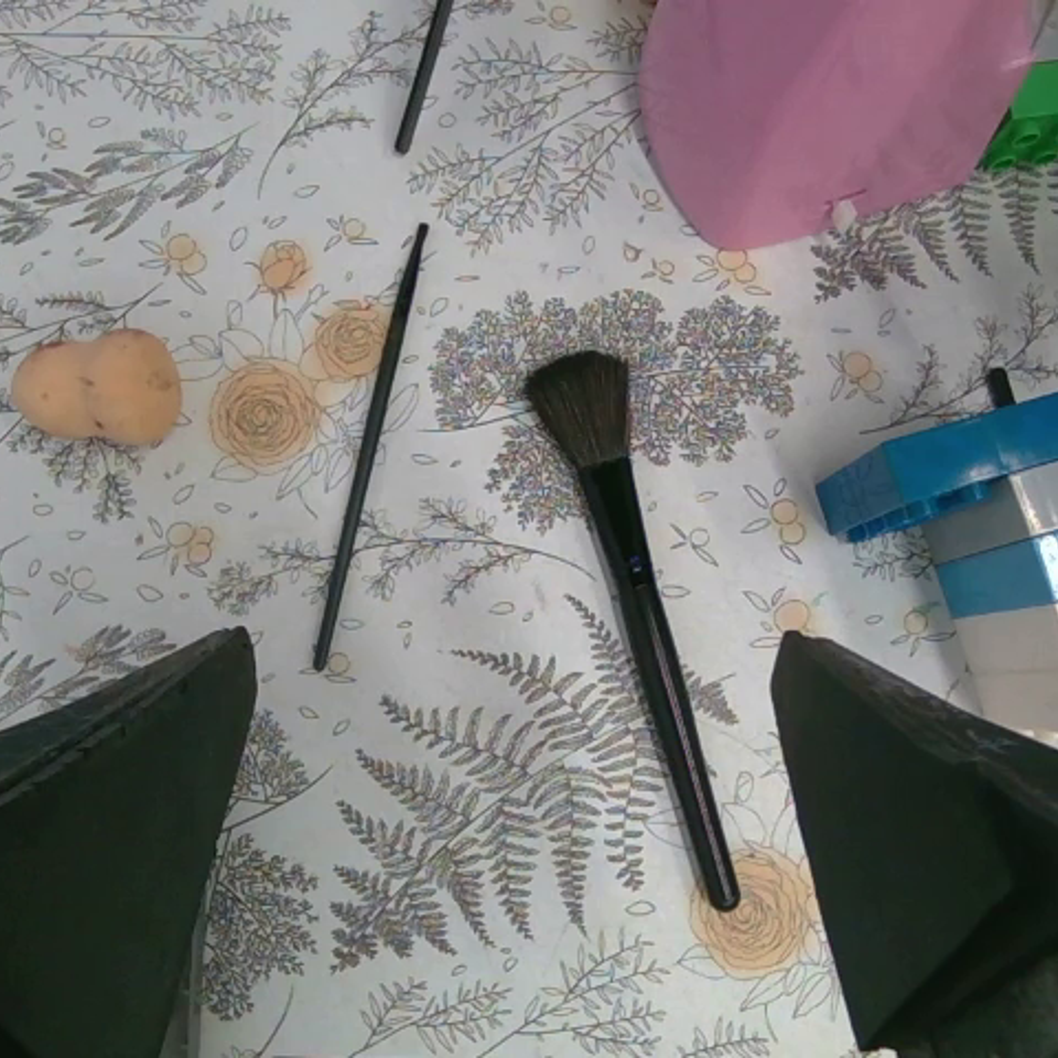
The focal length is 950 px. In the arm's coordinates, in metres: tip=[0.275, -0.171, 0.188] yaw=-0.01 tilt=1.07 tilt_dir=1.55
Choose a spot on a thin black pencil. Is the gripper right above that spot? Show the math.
Thin black pencil: at (408, 281)
Where the gripper would land: (507, 695)
Gap right in the image ≈ -0.035 m
Gap up in the image ≈ 0.149 m
Image right, in the arm's axes = (cos(yaw), sin(yaw)) = (cos(-0.01), sin(-0.01)) = (1.000, -0.010)
Image up, in the arm's axes = (-sin(yaw), cos(yaw)) = (0.010, 1.000)
Move = gap right × image right + gap up × image up = -0.035 × (1.000, -0.010) + 0.149 × (0.010, 1.000) = (-0.034, 0.149) m
New position = tip + move = (0.275, -0.171) + (-0.034, 0.149) = (0.241, -0.022) m
Length of the move = √((-0.034)² + 0.149²) = 0.153 m
Lined up (within 0.02 m)? 0.153 ≥ 0.02, so no
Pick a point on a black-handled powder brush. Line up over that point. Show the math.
Black-handled powder brush: at (576, 386)
Where the gripper would land: (507, 695)
Gap right in the image ≈ 0.024 m
Gap up in the image ≈ 0.103 m
Image right, in the arm's axes = (cos(yaw), sin(yaw)) = (cos(-0.01), sin(-0.01)) = (1.000, -0.010)
Image up, in the arm's axes = (-sin(yaw), cos(yaw)) = (0.010, 1.000)
Move = gap right × image right + gap up × image up = 0.024 × (1.000, -0.010) + 0.103 × (0.010, 1.000) = (0.025, 0.103) m
New position = tip + move = (0.275, -0.171) + (0.025, 0.103) = (0.300, -0.068) m
Length of the move = √(0.025² + 0.103²) = 0.106 m
Lined up to begin with (within 0.02 m)? 0.106 ≥ 0.02, so no
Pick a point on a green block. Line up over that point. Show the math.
Green block: at (1056, 100)
Where the gripper would land: (507, 695)
Gap right in the image ≈ 0.189 m
Gap up in the image ≈ 0.201 m
Image right, in the arm's axes = (cos(yaw), sin(yaw)) = (cos(-0.01), sin(-0.01)) = (1.000, -0.010)
Image up, in the arm's axes = (-sin(yaw), cos(yaw)) = (0.010, 1.000)
Move = gap right × image right + gap up × image up = 0.189 × (1.000, -0.010) + 0.201 × (0.010, 1.000) = (0.191, 0.199) m
New position = tip + move = (0.275, -0.171) + (0.191, 0.199) = (0.466, 0.028) m
Length of the move = √(0.191² + 0.199²) = 0.276 m
Lined up to begin with (within 0.02 m)? 0.276 ≥ 0.02, so no
